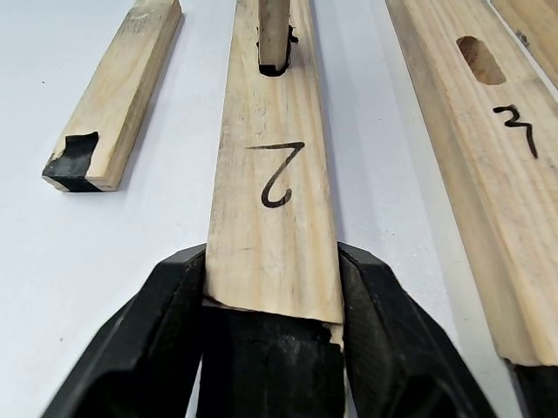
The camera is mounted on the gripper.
Query: The leg located at [272, 173] is how far from the camera (meters)? No need to be exact. Leave out the unit.
Result: 0.10
Query: Estimate how far from the lens pixel [381, 104] is. Measure in meters. No need to be exact. Leave out the unit.
Result: 0.14
Query: I want the depth gap: how far behind pixel [446, 38] is pixel [135, 36] (meters)? No need to be exact. Leave out the unit.
Result: 0.02
